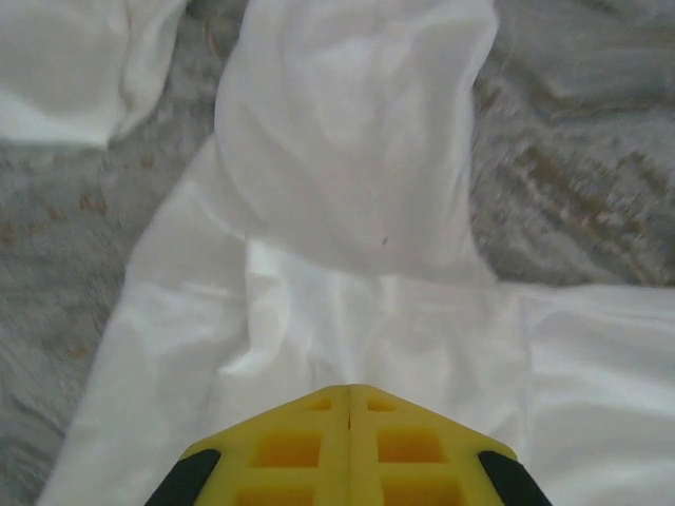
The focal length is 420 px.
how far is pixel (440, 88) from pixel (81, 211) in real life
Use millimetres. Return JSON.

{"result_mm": 210}

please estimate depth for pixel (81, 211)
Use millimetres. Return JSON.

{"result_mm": 208}

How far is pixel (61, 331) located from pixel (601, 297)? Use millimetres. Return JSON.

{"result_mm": 274}

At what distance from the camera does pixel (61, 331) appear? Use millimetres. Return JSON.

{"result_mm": 192}

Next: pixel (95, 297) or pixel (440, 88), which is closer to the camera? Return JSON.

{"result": "pixel (95, 297)"}

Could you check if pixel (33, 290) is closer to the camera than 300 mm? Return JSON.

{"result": true}

